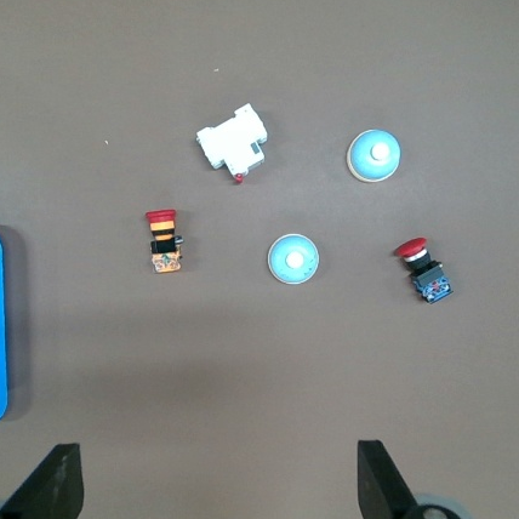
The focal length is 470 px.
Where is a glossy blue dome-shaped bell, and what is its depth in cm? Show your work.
Pixel: (375, 150)
Edge pixels: (347, 155), (399, 155)
Span in pixels = 399 - 347 = 52 px
True span ≈ 6.2 cm
Distance = focal length * true span / span in pixels = 470 * 6.2 / 52 = 56.0 cm
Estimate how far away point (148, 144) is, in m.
0.599
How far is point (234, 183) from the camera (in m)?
0.602
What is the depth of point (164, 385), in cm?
62.7
